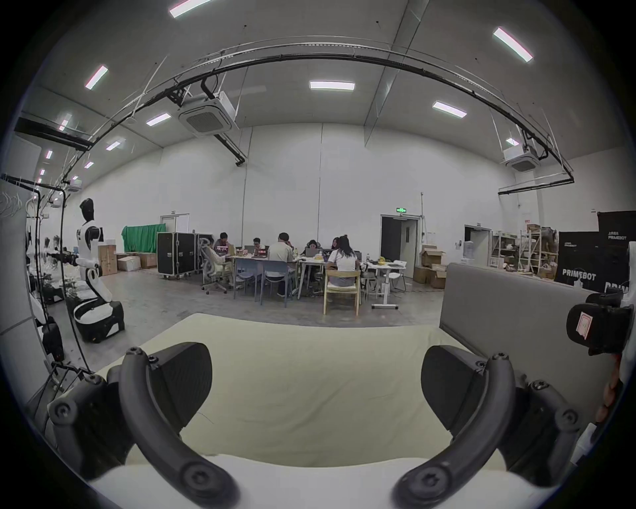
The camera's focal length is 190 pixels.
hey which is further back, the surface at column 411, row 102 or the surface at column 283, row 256 the surface at column 411, row 102
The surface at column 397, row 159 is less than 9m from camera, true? yep
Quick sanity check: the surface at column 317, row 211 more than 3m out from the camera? yep
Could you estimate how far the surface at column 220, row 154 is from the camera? about 5.82m
